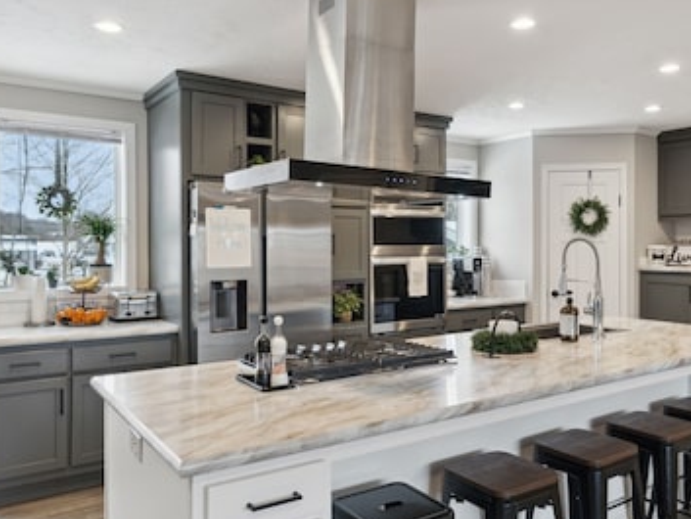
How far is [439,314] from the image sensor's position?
4.96 meters

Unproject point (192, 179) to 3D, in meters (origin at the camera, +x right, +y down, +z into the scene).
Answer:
(-0.93, -0.49, 3.97)

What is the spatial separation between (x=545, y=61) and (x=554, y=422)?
81.6 inches

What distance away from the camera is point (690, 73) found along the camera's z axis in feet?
12.4

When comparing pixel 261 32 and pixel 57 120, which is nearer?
pixel 261 32

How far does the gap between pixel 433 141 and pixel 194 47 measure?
228 cm

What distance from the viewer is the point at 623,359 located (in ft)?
8.68

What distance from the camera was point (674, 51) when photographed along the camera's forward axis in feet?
11.1

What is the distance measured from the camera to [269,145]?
14.0 feet

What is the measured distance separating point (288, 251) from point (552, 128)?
2.88 meters

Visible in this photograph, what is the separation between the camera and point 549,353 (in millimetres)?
2813

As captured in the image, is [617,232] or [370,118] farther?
[617,232]

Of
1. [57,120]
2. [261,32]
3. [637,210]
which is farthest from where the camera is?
[637,210]

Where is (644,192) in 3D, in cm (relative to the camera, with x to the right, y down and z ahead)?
(270, -60, 561)

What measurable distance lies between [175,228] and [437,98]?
204 cm

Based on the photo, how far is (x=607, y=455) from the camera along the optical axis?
2.31m

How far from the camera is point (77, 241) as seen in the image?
434 cm

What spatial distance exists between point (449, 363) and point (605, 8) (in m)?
1.72

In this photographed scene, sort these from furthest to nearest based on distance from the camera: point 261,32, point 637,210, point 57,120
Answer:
point 637,210 > point 57,120 > point 261,32

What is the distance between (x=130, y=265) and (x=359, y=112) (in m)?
2.51

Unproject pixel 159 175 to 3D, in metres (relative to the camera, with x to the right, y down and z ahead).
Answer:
(-1.22, -0.56, 4.29)

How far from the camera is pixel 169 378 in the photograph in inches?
94.0

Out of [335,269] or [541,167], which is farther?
[541,167]
